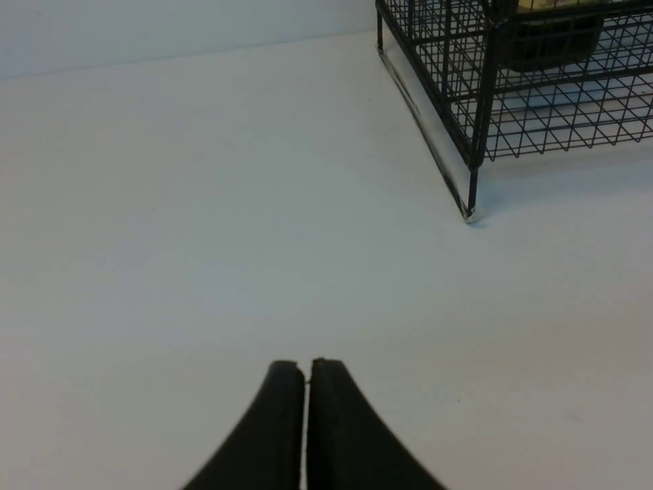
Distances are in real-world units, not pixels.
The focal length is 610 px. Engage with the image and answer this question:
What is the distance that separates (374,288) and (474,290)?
0.170 ft

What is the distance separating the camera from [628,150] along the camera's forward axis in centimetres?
41.7

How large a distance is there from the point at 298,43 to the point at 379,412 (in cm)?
39.8

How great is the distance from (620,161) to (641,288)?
11.6 centimetres

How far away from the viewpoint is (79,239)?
0.372 m

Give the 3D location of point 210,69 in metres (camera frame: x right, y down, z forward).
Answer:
(-0.102, -0.155, 0.540)

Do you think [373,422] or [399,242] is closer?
[373,422]

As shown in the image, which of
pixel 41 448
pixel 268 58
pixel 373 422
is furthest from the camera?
pixel 268 58

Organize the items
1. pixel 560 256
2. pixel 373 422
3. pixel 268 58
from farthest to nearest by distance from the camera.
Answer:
1. pixel 268 58
2. pixel 560 256
3. pixel 373 422

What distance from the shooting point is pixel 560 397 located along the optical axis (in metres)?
0.278

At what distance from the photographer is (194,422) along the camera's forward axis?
0.894ft

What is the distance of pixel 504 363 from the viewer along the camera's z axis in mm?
292

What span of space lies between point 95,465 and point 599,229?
0.292m

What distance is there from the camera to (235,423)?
0.273m

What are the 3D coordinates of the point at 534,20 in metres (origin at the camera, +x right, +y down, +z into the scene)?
(0.096, -0.104, 0.294)

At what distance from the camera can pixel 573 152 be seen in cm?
41.7

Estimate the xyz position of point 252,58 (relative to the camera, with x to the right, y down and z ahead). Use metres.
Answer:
(-0.066, -0.168, 0.551)

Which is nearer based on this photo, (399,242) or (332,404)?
(332,404)

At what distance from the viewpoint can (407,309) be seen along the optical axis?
31.9 cm

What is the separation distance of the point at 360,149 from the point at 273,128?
2.84 inches

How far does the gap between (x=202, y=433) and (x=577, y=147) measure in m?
0.305

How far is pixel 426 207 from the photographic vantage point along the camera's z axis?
38.1 cm

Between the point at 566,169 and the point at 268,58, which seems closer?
the point at 566,169
